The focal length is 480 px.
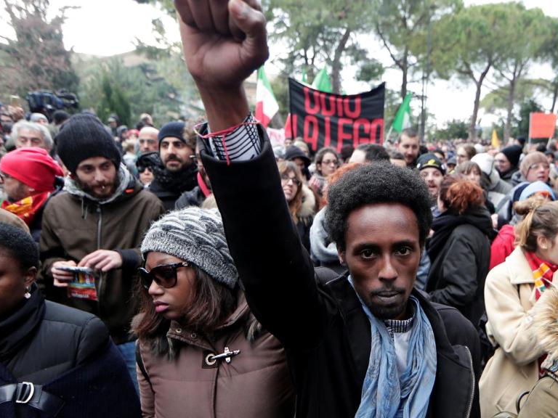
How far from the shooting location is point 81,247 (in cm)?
274

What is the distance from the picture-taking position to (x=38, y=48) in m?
17.2

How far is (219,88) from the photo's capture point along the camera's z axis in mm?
962

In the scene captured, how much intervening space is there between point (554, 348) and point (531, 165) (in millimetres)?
5012

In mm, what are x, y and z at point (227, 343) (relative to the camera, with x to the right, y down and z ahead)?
(-182, 478, 1711)

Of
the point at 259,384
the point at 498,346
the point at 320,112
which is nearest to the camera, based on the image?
the point at 259,384

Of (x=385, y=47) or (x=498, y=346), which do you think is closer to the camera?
(x=498, y=346)

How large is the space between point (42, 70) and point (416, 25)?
21.7 meters

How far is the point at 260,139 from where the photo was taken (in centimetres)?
104

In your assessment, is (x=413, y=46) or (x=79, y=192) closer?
(x=79, y=192)

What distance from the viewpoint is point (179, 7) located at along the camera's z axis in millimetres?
922

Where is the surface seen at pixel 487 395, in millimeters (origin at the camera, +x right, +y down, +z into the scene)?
(1067, 951, 2446)

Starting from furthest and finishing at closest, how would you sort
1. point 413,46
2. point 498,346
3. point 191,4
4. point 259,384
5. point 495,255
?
point 413,46 > point 495,255 > point 498,346 > point 259,384 > point 191,4

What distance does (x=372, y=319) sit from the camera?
133 cm

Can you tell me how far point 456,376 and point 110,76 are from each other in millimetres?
26147

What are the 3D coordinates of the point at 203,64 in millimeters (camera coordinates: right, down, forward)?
(-149, -283, 946)

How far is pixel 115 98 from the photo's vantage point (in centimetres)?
2055

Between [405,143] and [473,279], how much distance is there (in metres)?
3.40

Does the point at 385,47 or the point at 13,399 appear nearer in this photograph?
the point at 13,399

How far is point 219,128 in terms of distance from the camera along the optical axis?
1004 mm

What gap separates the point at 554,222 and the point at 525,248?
0.69 ft

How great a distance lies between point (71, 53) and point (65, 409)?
22.2m

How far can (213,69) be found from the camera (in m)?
0.94
